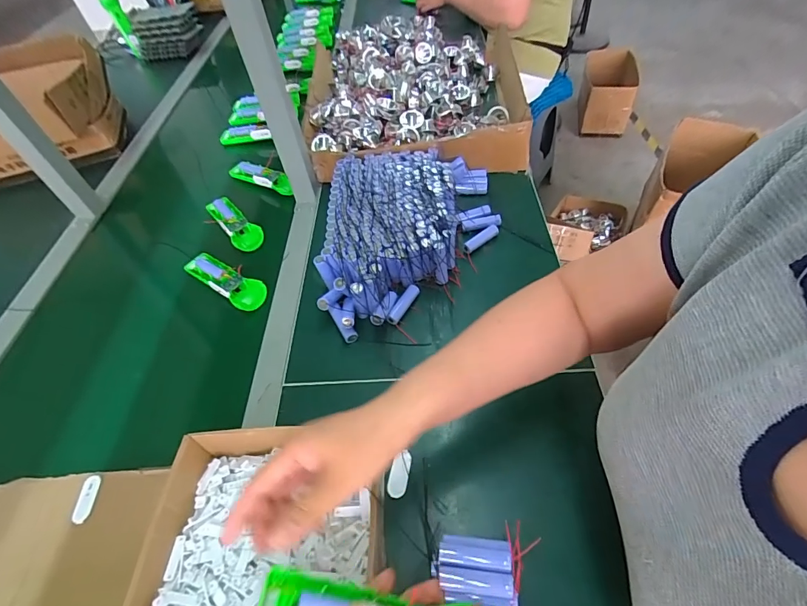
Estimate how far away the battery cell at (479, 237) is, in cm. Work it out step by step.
Edge pixels: (464, 250), (498, 226)
True span ≈ 6.6 cm
Span in the image = sqrt((498 - 464)^2 + (250 - 226)^2) = 42 px
Focal length ≈ 410 px
Depth = focal length * true span / span in the image = 410 * 6.6 / 42 = 64.4 cm
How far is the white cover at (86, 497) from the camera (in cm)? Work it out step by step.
Edge pixels: (95, 474), (76, 525)
True span ≈ 6.1 cm
Span in the image = sqrt((95 - 76)^2 + (525 - 474)^2) = 54 px
Depth = focal length * true span / span in the image = 410 * 6.1 / 54 = 46.3 cm
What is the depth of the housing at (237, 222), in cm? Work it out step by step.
Edge pixels: (212, 201), (258, 248)
True span ≈ 11.9 cm
Span in the image = sqrt((258 - 212)^2 + (248 - 201)^2) = 66 px
Depth = focal length * true span / span in the image = 410 * 11.9 / 66 = 73.9 cm
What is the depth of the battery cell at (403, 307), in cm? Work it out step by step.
Edge pixels: (416, 285), (389, 323)
True span ≈ 6.6 cm
Span in the image = sqrt((416 - 389)^2 + (323 - 285)^2) = 47 px
Depth = focal length * true span / span in the image = 410 * 6.6 / 47 = 57.6 cm
